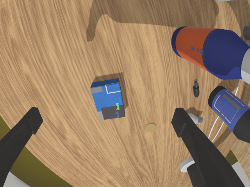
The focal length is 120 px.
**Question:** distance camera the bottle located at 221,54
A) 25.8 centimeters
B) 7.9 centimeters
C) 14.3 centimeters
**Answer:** B) 7.9 centimeters

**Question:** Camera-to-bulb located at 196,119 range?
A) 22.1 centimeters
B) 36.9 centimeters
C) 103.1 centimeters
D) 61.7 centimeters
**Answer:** A) 22.1 centimeters

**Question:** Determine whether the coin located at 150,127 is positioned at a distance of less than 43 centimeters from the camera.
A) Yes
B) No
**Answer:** A) Yes

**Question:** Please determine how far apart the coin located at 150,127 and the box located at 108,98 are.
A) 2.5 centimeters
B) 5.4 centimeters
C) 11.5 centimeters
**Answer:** C) 11.5 centimeters

